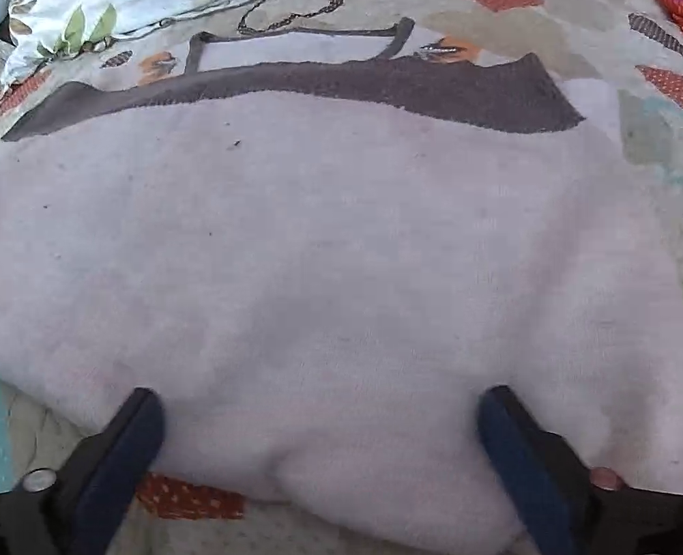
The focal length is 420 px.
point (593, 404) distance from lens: 9.7 cm.
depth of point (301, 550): 9.5 cm.
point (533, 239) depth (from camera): 12.9 cm.
